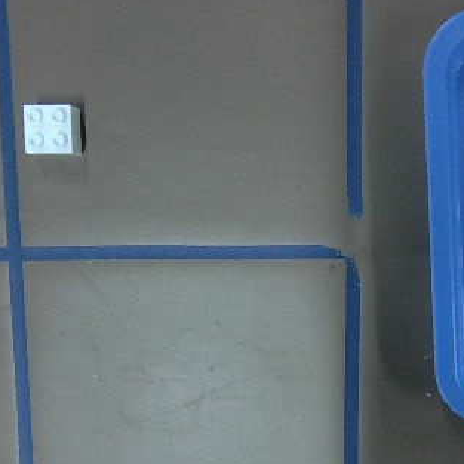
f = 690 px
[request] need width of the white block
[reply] 3.7 cm
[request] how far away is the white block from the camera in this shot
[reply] 46.7 cm
